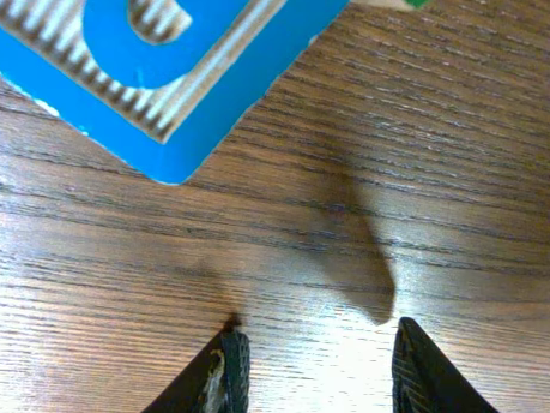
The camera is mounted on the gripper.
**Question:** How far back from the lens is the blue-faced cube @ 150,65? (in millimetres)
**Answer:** About 37 mm.

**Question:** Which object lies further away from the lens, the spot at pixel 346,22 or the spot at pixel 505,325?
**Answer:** I'd go with the spot at pixel 505,325.

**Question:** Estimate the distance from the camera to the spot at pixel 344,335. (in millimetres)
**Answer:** It's roughly 101 mm from the lens.

